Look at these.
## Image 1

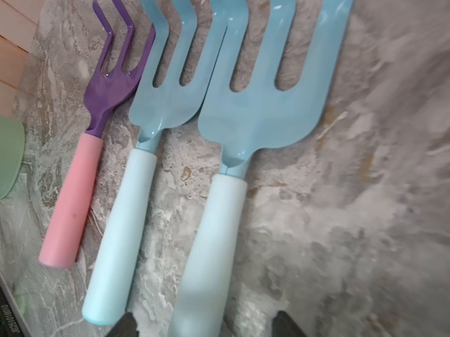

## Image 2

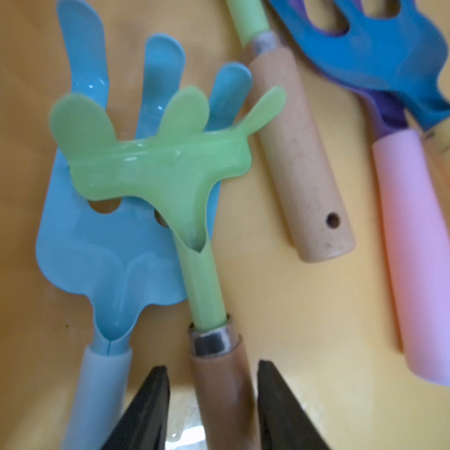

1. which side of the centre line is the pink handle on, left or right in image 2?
Right
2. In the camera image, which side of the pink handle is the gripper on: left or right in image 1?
Right
